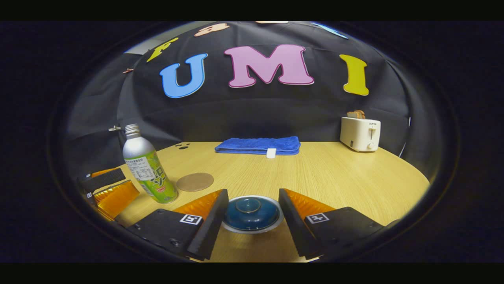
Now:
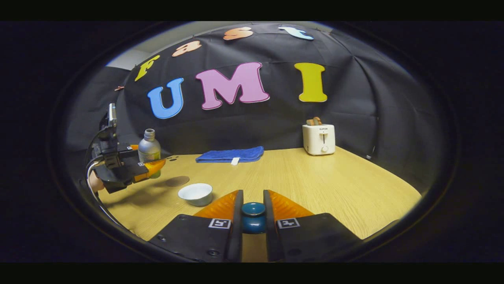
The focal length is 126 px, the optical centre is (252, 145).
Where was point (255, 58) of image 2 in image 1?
[296, 42]
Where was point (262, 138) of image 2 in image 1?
[296, 127]
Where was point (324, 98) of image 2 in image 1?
[366, 93]
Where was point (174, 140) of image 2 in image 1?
[186, 123]
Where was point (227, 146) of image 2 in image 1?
[253, 134]
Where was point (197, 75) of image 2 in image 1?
[226, 51]
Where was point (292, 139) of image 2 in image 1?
[328, 131]
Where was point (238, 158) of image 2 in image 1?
[274, 150]
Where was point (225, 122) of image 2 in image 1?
[256, 104]
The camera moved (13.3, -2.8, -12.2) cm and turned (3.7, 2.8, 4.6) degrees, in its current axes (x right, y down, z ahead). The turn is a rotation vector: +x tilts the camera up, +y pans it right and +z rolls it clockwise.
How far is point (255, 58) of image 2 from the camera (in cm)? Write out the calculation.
Match in image 1: (296, 42)
Lens distortion: too large to triangulate
Estimated depth: about 53.3 cm
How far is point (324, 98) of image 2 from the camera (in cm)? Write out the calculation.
Match in image 1: (366, 93)
Lens distortion: too large to triangulate
Estimated depth: about 54.7 cm
